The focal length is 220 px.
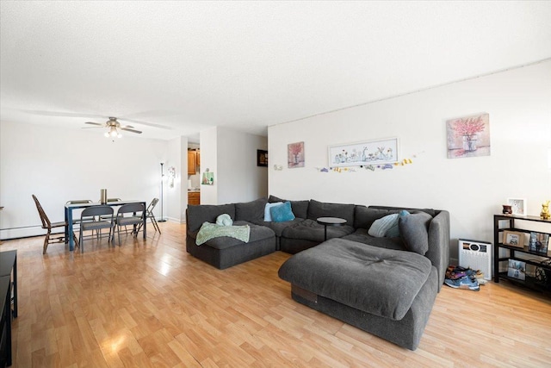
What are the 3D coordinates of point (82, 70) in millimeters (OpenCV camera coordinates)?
(-2291, -1347, 2564)

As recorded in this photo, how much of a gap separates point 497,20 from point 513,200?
1.97 metres

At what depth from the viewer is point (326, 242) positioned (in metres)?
2.52

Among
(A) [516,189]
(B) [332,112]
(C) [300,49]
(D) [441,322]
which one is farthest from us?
(B) [332,112]

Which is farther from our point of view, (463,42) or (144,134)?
(144,134)

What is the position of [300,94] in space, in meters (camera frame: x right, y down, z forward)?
(0.39, -1.41, 3.42)

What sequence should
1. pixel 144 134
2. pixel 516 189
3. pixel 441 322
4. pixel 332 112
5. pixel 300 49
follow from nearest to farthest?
pixel 441 322, pixel 300 49, pixel 516 189, pixel 332 112, pixel 144 134

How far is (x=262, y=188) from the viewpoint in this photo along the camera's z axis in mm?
6508

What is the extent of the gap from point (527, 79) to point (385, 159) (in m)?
1.75

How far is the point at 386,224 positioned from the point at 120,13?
3575mm

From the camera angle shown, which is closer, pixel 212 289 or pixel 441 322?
pixel 441 322

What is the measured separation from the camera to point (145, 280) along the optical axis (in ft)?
8.61

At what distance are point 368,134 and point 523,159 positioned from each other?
188 cm

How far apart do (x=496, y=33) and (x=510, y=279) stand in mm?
2600

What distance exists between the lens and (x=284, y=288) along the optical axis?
2.42 metres

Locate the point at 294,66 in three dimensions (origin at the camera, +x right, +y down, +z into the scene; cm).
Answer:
(22, -138, 256)

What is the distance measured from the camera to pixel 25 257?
347cm

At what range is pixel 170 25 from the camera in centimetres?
185

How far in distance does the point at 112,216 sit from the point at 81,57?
9.63 ft

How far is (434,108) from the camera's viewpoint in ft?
10.3

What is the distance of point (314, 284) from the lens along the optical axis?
72.1 inches

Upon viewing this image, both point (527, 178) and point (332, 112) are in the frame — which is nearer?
point (527, 178)

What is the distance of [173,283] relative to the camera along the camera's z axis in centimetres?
256
